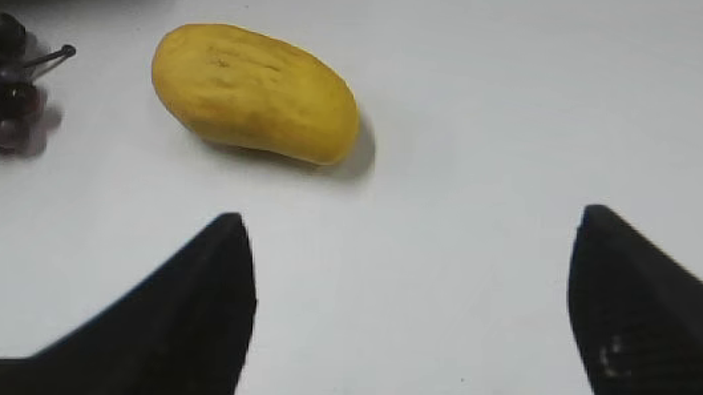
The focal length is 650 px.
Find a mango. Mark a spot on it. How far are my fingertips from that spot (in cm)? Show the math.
Where the fingertips would meet: at (415, 265), depth ≈ 12.1 cm
Mango: at (253, 93), depth ≈ 31.5 cm
Forward = object depth - fingertip depth = 31.5 - 12.1 = 19.4 cm
Right of the fingertips ≈ -8.0 cm
Down from the fingertips ≈ -4.2 cm
Straight-line distance = √(forward² + right² + down²) = √(19.4² + (-8.0)² + (-4.2)²) = 21.4 cm
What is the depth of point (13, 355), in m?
0.31
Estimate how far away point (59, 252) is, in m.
0.33
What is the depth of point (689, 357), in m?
0.08
